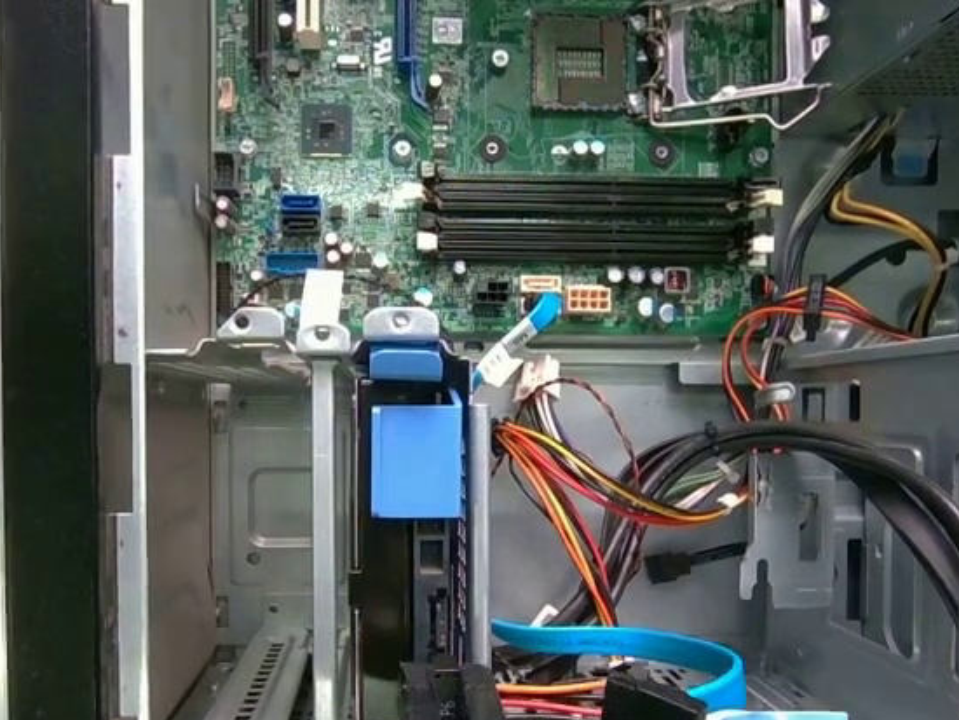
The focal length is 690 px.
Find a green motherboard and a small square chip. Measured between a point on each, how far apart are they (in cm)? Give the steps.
Green motherboard: at (510, 91), depth: about 30.1 cm
Small square chip: at (328, 122), depth: about 29.8 cm
Offset in the image plane: about 8.1 cm
Depth offset = 30.1 - 29.8 = 0.3 cm
Distance = sqrt(offset in the image plane^2 + depth offset^2) = sqrt(8.1^2 + 0.3^2) = 8.1 cm
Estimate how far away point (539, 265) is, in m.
0.302
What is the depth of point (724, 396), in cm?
31.9
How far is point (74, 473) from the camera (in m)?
0.142
